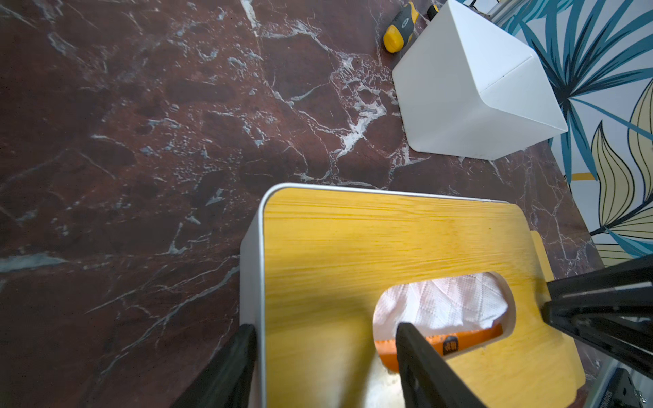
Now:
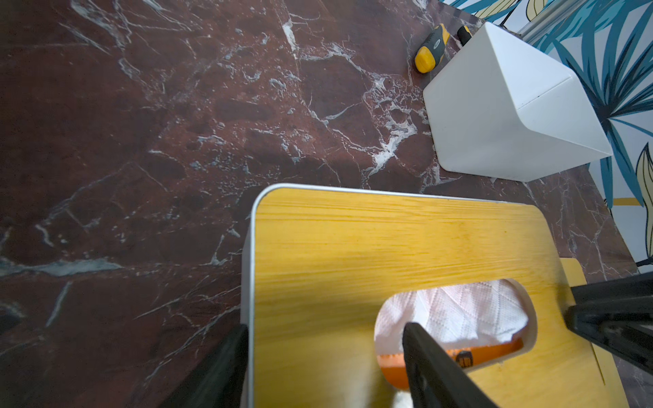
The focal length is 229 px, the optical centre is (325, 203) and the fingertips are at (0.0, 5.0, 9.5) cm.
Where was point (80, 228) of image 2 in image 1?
[13, 222]
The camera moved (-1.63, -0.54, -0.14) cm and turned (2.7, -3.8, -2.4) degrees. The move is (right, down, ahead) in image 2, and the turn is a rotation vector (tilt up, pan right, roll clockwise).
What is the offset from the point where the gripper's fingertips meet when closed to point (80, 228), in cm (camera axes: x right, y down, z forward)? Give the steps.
Same point in image 1: (13, 222)
Lens distortion: small
Without the rotation = (13, 222) rotated by (-2.7, 3.8, 2.4) degrees = (51, 219)
Parallax in x = 51 − 80 = -29 px
Pixels from centre = 51 − 325 = -274 px
Depth = (focal length × move right − pixels from centre × move ahead) ÷ parallax = (229 × (-1.63) − (-274) × (-0.14)) ÷ (-29) = (-373.27 − 38.36) ÷ (-29) = -411.63 ÷ (-29) = 14.2 cm
Right of the camera = (x − centre x) × depth ÷ focal length = (80 − 325) × 14.2 ÷ 229 = -15.2 cm
Down from the camera = (y − centre y) × depth ÷ focal length = (228 − 203) × 14.2 ÷ 229 = 1.6 cm
From the fingertips = (right, down, depth) − fingertips = (-15.2, 1.6, 14.2) − (0.0, 5.0, 9.5) = (-15.2, -3.4, 4.7) cm
Between the fingers? no
